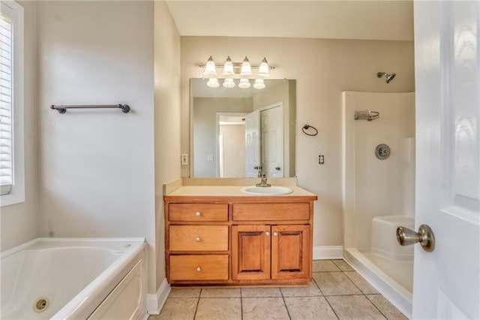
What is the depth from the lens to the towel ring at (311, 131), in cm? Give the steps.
Edge pixels: (302, 127), (318, 134)
Physical size across the line of sight: about 18.9 cm
Size in pixels = sqrt((318 - 302)^2 + (134 - 127)^2) = 17 px
Focal length: about 220 px
Distance = focal length * physical size / size in pixels = 220 * 18.9 / 17 = 244.6 cm
